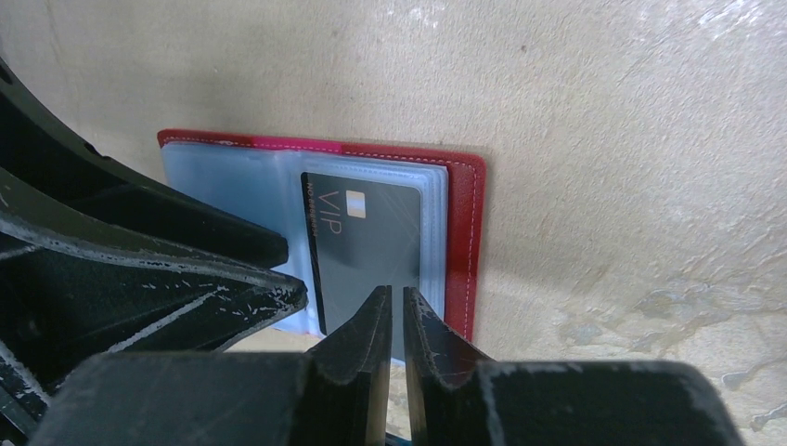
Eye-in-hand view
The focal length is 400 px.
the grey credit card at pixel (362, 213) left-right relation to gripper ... Left
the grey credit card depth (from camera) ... 0.163 m
